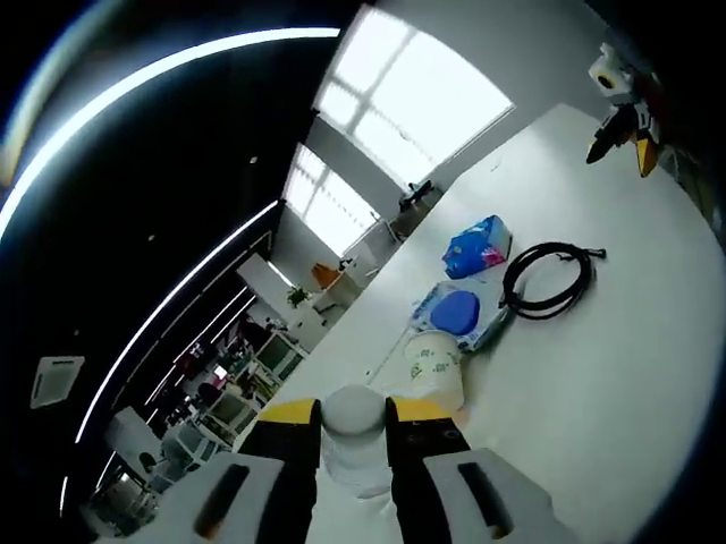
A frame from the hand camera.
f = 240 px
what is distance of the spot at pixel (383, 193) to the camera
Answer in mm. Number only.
3165

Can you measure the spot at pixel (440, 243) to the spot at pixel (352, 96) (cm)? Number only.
263.3

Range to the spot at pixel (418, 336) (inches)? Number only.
11.3

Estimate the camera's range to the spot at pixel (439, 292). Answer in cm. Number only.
45.0

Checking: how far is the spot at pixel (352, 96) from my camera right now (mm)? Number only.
2262

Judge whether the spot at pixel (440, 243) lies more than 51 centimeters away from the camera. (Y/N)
Y.

